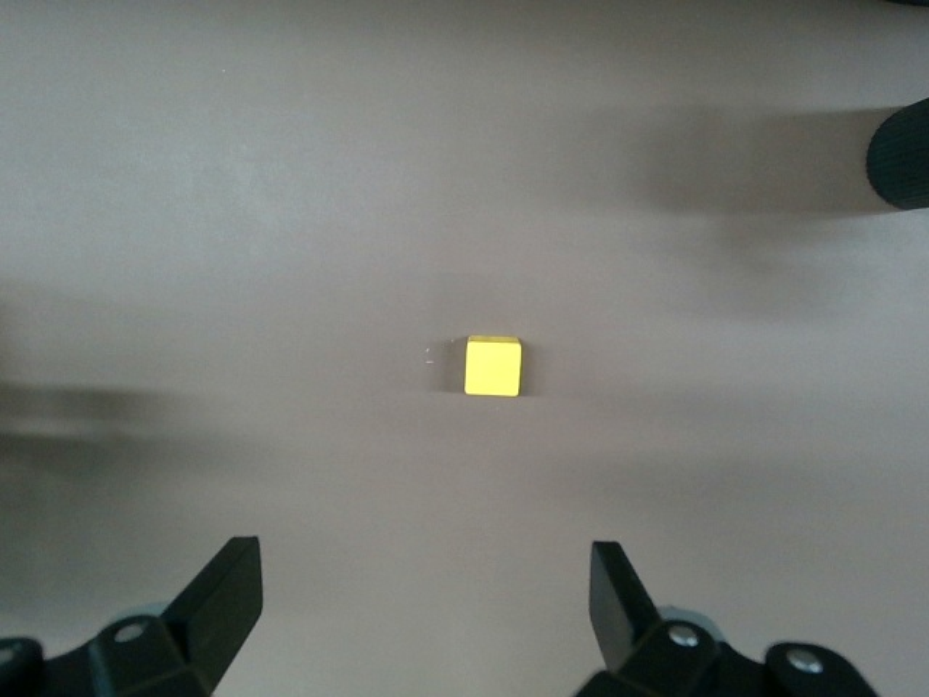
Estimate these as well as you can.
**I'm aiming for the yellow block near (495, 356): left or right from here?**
Right

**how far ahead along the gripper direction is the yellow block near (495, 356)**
Roughly 35.5 centimetres

